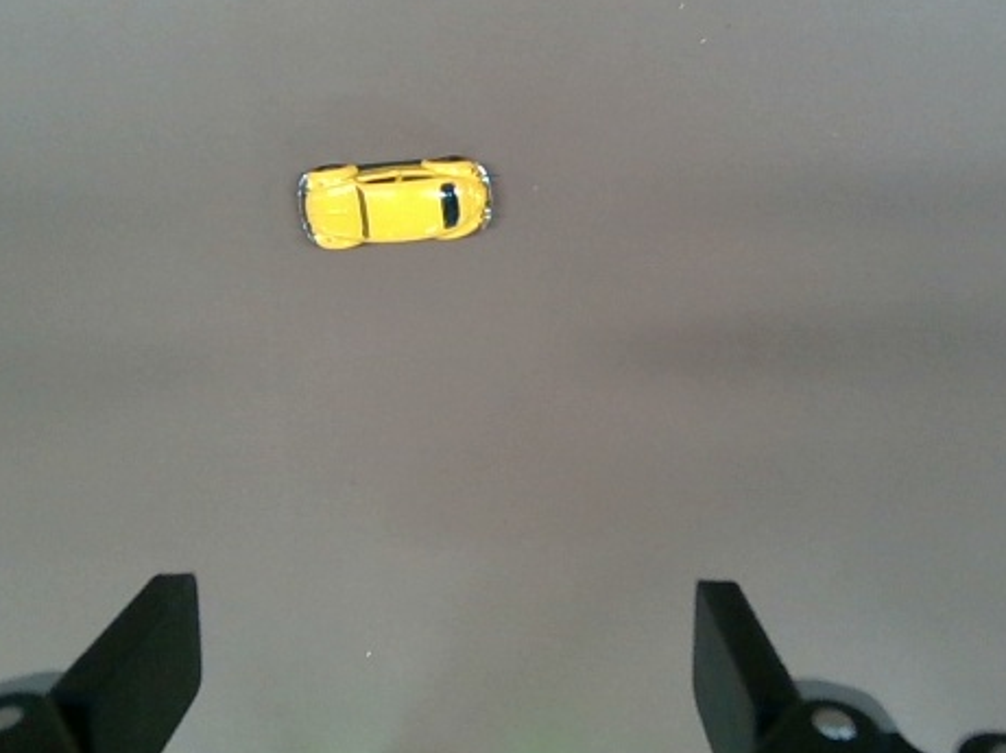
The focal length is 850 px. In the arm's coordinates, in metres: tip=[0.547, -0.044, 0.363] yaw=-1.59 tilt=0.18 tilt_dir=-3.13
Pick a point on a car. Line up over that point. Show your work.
Car: at (439, 199)
Going straight down, the gripper lands at: (480, 222)
Error right in the image ≈ -0.022 m
Error up in the image ≈ 0.018 m
Image right, in the arm's axes = (cos(yaw), sin(yaw)) = (cos(-1.59), sin(-1.59)) = (-0.019, -1.000)
Image up, in the arm's axes = (-sin(yaw), cos(yaw)) = (1.000, -0.019)
Move = error right × image right + error up × image up = -0.022 × (-0.019, -1.000) + 0.018 × (1.000, -0.019) = (0.018, 0.022) m
Target = tip + move = (0.547, -0.044) + (0.018, 0.022) = (0.565, -0.022) m
Distance to move = √(0.018² + 0.022²) = 0.028 m
Lined up before moving (within 0.02 m)? 0.028 ≥ 0.02, so no
